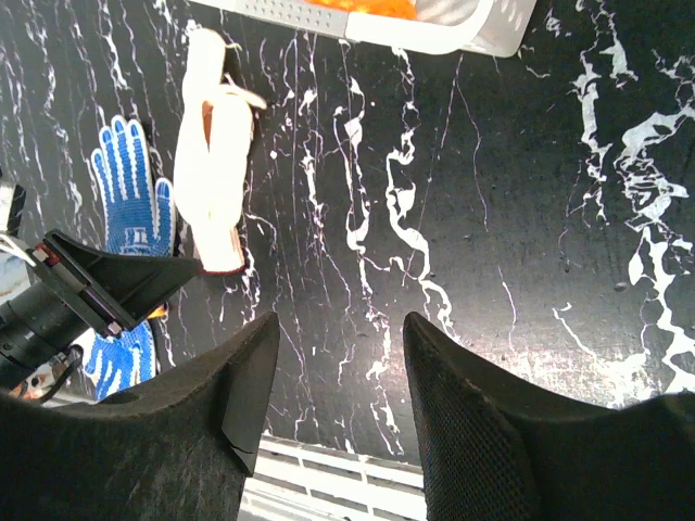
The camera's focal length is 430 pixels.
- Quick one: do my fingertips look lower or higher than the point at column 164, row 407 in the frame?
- higher
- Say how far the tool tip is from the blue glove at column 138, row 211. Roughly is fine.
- 399 mm
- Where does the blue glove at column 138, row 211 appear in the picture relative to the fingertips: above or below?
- above
